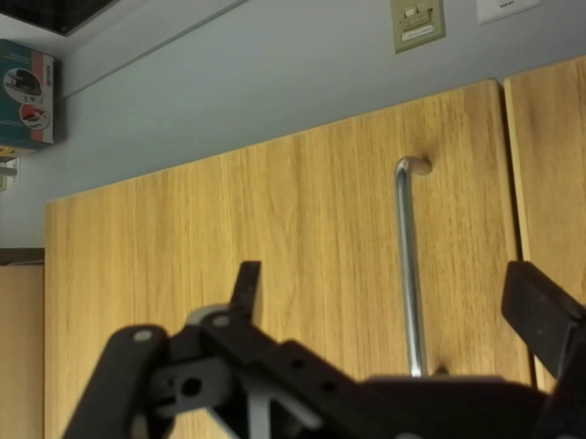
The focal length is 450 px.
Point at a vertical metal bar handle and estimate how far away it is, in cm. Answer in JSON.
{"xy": [411, 165], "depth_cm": 21.4}
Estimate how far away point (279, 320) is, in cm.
28.6
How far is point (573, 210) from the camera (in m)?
0.191
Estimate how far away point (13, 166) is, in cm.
142.1
